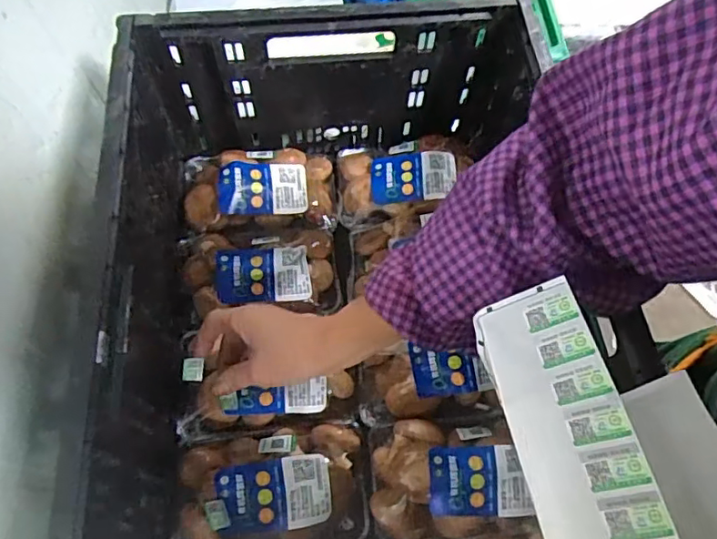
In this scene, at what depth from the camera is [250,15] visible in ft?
1.779

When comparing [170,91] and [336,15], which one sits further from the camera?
[170,91]

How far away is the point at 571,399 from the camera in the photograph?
259 mm

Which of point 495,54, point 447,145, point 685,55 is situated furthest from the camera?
point 447,145

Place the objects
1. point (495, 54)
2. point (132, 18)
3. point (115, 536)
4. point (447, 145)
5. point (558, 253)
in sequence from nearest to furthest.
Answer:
point (558, 253) < point (115, 536) < point (132, 18) < point (495, 54) < point (447, 145)

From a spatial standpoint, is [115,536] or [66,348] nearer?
[115,536]

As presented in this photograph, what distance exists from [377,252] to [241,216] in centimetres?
16.6

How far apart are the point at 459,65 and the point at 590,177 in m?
0.343

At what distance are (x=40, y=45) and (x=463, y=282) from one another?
1.594 feet

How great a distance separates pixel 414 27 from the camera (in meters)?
0.568

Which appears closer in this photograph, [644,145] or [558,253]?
[644,145]

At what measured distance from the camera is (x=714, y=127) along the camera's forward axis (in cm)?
22.9

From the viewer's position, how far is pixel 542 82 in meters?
0.331

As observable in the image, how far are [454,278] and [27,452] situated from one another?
0.417m

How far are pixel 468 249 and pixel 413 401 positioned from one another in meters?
0.226

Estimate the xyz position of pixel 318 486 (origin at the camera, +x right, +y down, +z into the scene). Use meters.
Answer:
(-0.035, 0.189, 0.488)

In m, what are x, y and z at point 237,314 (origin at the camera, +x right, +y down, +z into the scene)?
(-0.104, 0.039, 0.481)

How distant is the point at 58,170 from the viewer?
0.571m

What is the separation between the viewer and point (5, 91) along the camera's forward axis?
0.498 metres

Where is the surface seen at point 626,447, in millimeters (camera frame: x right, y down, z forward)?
(115, 76, 240)

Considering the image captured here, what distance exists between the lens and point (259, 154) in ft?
2.205

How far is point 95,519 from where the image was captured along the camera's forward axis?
374 mm

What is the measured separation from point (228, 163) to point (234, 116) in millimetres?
60
